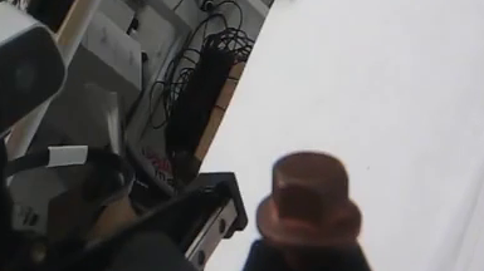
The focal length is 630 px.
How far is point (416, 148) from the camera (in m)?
0.496
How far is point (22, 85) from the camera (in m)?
0.178
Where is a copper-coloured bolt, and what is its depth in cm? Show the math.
Location: (307, 212)
Edges: (309, 153), (309, 246)
Apparent size = 246 - 153 = 93 px
Actual size ≈ 1.7 cm
Depth = focal length × actual size / apparent size = 630 × 1.7 / 93 = 11.5 cm
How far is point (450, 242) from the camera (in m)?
0.434
